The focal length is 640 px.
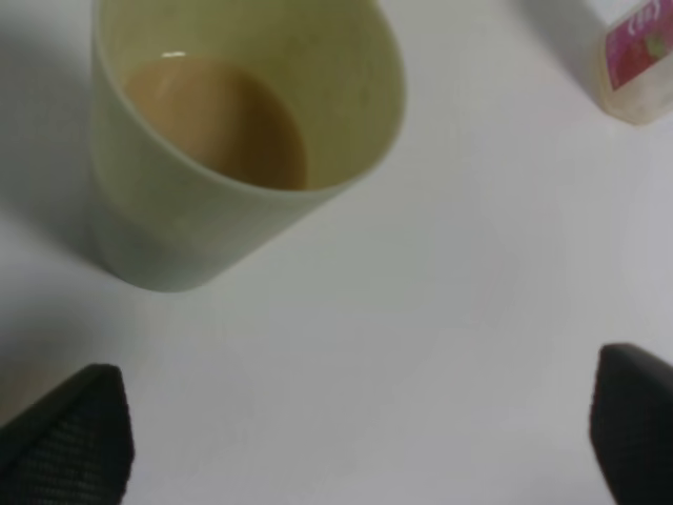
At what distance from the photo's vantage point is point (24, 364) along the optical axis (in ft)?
0.682

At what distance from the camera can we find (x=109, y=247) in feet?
0.706

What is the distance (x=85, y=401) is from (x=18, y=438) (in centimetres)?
1.5

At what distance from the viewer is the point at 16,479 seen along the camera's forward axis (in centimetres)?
8.7

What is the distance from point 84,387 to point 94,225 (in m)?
0.127

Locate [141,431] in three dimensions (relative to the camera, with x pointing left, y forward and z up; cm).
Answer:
(6.7, 21.5, -5.9)

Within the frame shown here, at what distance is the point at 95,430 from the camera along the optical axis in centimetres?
10.9

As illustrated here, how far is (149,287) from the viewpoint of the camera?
0.761 feet

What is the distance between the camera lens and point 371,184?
0.306 meters

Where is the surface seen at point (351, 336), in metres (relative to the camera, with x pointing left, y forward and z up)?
(-0.004, 0.267, -0.034)

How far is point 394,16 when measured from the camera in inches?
14.30

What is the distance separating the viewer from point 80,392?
0.106 m

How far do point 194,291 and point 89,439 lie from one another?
13.7cm

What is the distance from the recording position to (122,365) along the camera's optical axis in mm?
221

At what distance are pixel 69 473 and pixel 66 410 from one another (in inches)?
0.40

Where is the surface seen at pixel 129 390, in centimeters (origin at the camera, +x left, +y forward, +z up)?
(7.2, 21.9, -4.6)
